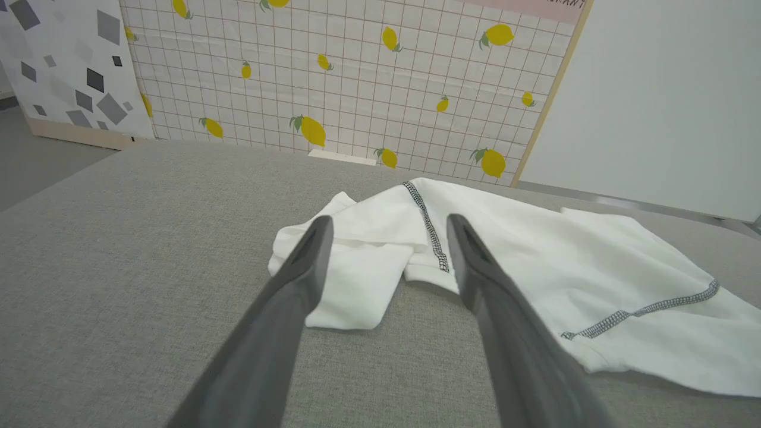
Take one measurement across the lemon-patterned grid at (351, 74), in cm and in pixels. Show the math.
Actual size ~ 125.1 cm
Endpoints: (130, 44), (544, 101)
Size in pixels = sqrt((544 - 130)**2 + (101 - 44)**2) = 418 px
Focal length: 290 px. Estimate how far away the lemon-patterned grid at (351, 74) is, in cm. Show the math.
Depth = focal length * actual size / size in pixels = 290 * 125.1 / 418 = 86.8 cm
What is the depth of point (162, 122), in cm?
100.9
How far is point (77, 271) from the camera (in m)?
0.23
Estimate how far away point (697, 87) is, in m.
0.90
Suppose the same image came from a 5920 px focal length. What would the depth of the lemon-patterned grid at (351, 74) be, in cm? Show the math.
Depth = focal length * actual size / size in pixels = 5920 * 125.1 / 418 = 1771.8 cm
